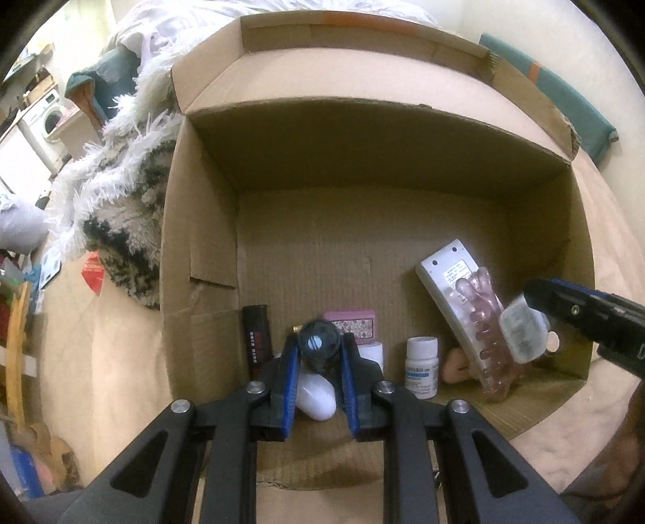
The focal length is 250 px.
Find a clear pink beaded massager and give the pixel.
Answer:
[485,335]

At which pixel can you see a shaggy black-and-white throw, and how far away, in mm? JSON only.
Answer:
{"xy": [121, 210], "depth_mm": 151}

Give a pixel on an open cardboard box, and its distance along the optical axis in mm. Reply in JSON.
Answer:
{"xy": [201, 226], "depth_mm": 125}

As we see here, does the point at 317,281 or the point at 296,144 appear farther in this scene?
the point at 317,281

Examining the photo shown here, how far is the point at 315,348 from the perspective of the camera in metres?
0.110

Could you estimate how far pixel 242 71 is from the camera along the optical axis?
0.124 m

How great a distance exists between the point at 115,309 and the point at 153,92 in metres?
0.222

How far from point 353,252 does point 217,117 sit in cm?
13.9

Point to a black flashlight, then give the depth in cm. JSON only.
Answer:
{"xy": [318, 347], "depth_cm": 11.0}

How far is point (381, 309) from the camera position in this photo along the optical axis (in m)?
0.191

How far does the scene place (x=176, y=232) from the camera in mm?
97

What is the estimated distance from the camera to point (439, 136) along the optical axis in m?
0.120

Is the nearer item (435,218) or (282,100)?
(282,100)

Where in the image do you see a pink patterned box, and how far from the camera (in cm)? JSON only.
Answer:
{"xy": [354, 325], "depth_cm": 17.6}

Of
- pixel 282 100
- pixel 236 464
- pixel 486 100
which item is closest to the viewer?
pixel 236 464

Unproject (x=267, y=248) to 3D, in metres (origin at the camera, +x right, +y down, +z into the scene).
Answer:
(-0.042, -0.021, 0.193)

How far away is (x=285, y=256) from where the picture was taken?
0.193 m

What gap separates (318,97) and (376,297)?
14.7 centimetres

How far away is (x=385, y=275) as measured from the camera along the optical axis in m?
0.195

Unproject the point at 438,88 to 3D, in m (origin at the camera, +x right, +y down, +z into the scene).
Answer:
(0.081, -0.128, 0.121)

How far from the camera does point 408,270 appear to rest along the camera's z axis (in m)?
0.196

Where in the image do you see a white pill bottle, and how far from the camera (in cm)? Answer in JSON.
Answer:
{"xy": [421, 367], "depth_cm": 16.5}

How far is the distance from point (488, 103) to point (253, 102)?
172 mm
